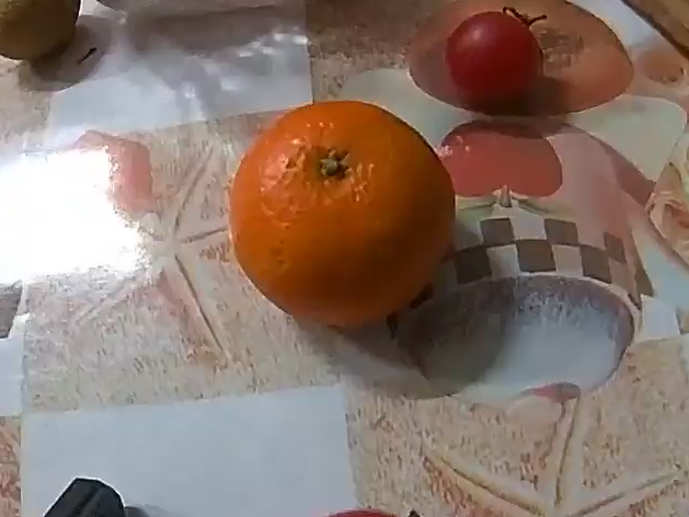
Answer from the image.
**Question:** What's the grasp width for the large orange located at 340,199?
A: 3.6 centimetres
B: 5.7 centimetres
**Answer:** A

